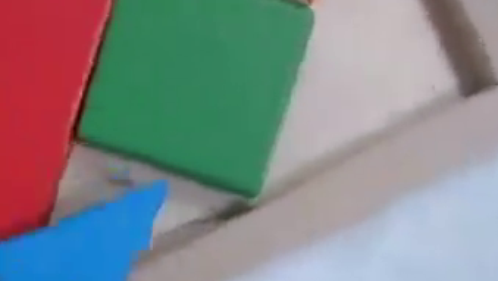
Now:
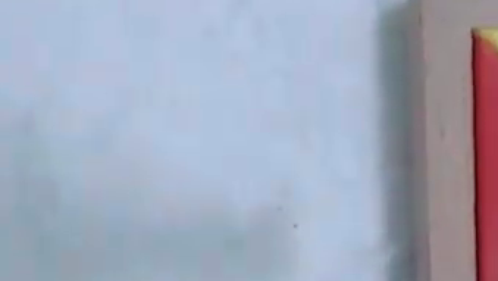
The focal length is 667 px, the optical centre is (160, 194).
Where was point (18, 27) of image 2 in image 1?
out of view
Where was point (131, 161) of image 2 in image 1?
out of view
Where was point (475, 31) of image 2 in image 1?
out of view
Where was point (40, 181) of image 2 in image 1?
out of view
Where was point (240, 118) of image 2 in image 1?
out of view
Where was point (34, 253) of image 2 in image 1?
out of view
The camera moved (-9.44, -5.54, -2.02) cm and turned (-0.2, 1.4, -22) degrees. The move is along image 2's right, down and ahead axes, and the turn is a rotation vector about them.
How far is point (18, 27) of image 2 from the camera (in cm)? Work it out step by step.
In image 1: out of view, so can't triangulate
Depth ≈ 14.0 cm
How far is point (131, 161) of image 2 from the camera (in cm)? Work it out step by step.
In image 1: out of view, so can't triangulate
Depth ≈ 14.3 cm
